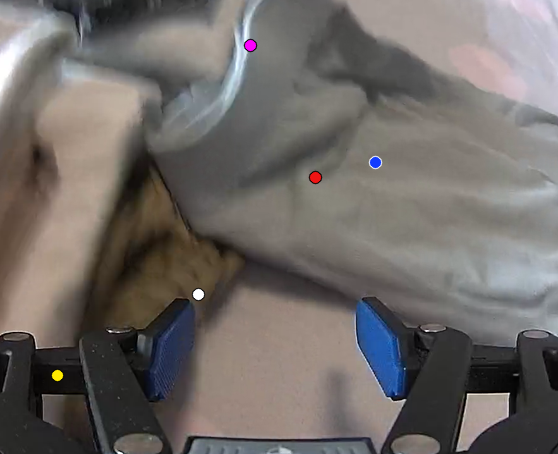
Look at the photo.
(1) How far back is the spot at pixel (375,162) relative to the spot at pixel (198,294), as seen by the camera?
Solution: 69 millimeters.
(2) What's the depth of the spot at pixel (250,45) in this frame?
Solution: 194 millimeters.
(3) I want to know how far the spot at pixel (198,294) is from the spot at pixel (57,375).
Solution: 99 millimeters.
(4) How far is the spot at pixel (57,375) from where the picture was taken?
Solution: 88 millimeters.
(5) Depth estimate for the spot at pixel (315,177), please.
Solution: 230 millimeters.
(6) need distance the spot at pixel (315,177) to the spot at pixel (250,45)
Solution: 71 millimeters.
